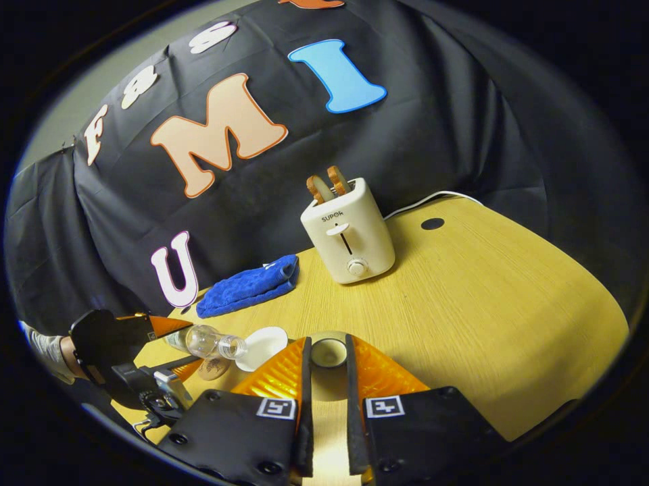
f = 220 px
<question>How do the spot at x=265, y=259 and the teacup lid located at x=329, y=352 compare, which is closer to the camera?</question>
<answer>the teacup lid located at x=329, y=352</answer>
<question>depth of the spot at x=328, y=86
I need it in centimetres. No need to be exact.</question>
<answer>about 44 cm</answer>
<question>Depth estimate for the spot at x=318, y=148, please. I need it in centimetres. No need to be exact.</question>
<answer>about 54 cm</answer>
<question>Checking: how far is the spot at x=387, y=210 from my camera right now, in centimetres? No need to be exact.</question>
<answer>about 59 cm</answer>
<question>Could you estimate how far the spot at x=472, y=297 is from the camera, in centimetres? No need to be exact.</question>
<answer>about 22 cm</answer>
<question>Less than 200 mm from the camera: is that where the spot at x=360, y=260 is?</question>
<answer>no</answer>
